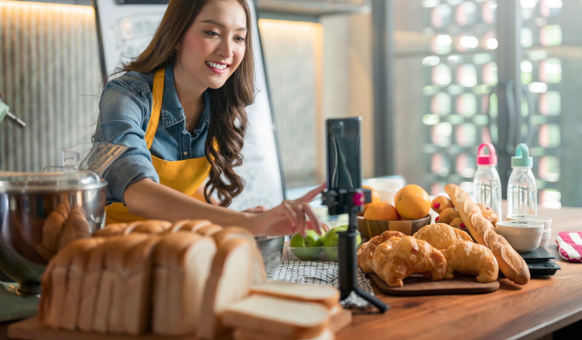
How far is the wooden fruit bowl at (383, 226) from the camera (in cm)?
147.1
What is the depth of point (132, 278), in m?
0.83
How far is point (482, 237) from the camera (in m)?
1.29
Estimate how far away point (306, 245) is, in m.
1.36
